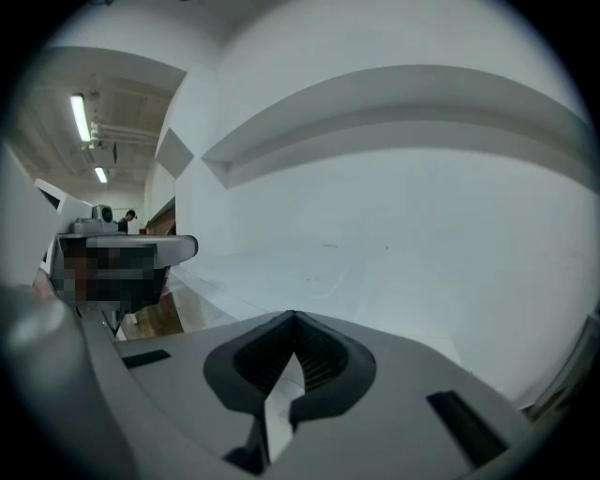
[request] How far does the surface at (232, 153) lie from the point of view of this shot? No need to be exact. Don't use digits.
[reply] five hundred eighty-eight millimetres
[request] Camera-to-surface at (232, 237) range? No need to be exact. Don't use digits.
[reply] seven hundred thirty-five millimetres
[request] Tell me the distance from the viewpoint to the surface at (281, 232). No need to be exact. Don't use digits.
[reply] five hundred fifty-four millimetres
[request] Which one is closer up, the surface at (306, 164) or the surface at (408, 244)?
[reply] the surface at (408, 244)
